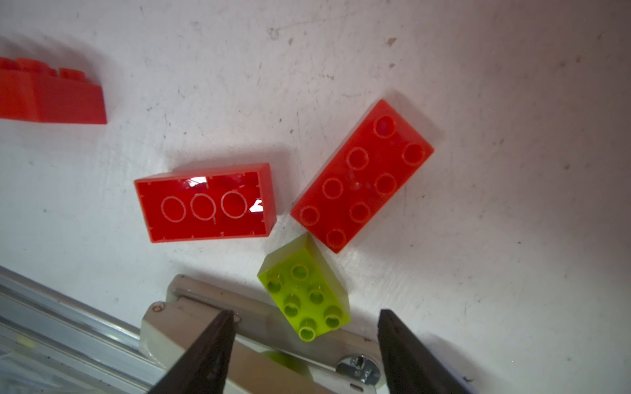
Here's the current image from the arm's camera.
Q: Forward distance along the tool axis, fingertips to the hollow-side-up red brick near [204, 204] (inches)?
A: approx. 1.4 inches
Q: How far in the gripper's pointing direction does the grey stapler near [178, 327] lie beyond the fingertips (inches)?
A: approx. 0.7 inches
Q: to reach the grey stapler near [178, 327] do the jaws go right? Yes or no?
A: no
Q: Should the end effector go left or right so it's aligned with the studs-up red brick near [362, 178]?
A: right
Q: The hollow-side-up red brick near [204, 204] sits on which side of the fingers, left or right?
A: left
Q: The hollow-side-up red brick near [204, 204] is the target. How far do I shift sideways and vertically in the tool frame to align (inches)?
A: left by 1.9 inches, up by 1.4 inches
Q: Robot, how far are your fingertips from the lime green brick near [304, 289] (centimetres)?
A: approx. 2.3 centimetres
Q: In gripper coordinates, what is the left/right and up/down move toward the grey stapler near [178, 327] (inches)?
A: left by 2.7 inches, down by 1.1 inches
